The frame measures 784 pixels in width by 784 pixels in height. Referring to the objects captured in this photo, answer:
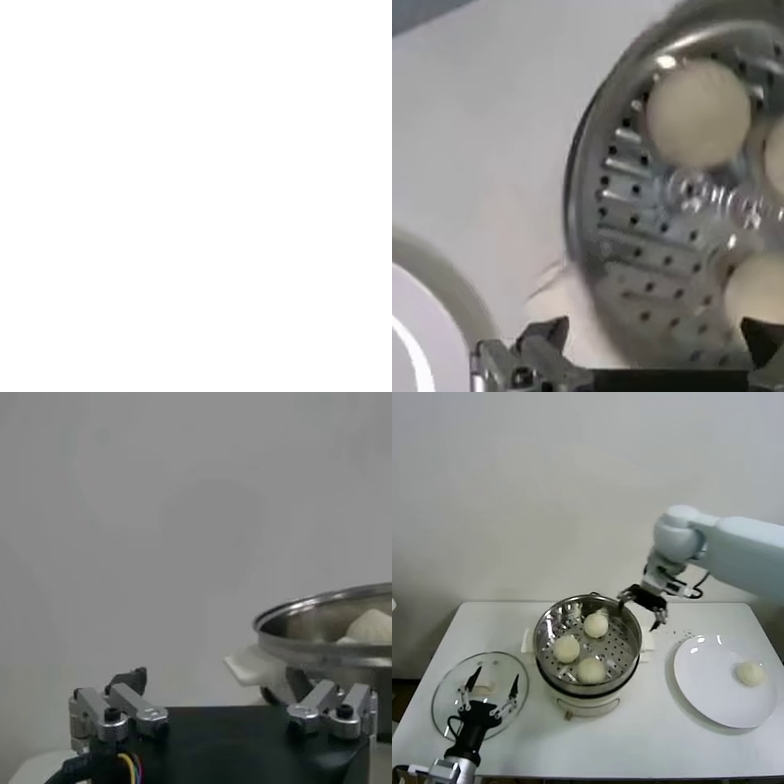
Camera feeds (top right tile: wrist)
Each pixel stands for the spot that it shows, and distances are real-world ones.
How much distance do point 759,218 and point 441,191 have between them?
12.12 inches

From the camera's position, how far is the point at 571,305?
11.07 inches

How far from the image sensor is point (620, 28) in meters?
0.490

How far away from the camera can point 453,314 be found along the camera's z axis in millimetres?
473

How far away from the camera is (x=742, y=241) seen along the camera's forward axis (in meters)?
0.354

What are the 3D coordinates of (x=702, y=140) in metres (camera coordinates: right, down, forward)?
(0.079, -0.038, 0.305)

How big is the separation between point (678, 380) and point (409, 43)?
43.3cm

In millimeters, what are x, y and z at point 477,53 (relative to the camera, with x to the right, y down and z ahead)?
(-109, -142, 475)

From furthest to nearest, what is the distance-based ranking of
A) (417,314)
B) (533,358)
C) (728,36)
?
(417,314)
(728,36)
(533,358)

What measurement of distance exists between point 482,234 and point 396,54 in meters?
0.193

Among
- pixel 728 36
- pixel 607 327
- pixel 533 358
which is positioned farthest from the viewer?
pixel 728 36

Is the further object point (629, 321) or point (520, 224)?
point (520, 224)

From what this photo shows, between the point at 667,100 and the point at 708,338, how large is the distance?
7.49 inches

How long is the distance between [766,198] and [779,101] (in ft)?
0.259

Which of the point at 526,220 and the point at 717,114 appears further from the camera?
the point at 526,220

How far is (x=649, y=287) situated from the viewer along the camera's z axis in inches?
13.70

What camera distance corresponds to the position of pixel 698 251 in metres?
0.352

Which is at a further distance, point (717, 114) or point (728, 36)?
point (728, 36)

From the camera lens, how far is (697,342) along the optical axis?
0.352 meters

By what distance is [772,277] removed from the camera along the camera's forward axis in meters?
0.320

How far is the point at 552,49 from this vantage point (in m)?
0.482

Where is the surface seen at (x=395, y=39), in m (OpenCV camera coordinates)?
(-0.184, -0.151, 0.467)

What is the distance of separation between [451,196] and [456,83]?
0.367ft
